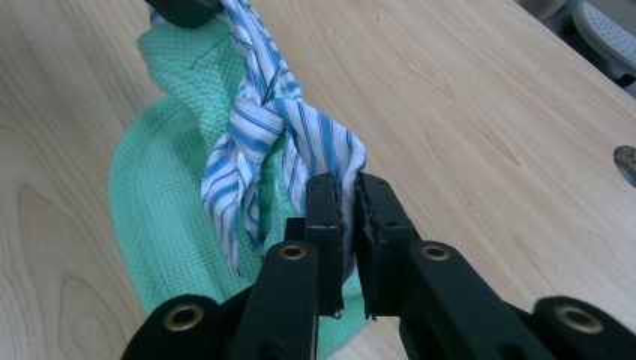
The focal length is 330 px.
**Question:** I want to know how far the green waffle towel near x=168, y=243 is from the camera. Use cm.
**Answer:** The distance between the lens and the green waffle towel near x=168, y=243 is 16.5 centimeters.

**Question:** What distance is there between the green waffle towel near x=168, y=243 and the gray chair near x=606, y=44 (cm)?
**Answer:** The gray chair near x=606, y=44 lies at a distance from the green waffle towel near x=168, y=243 of about 179.4 centimeters.

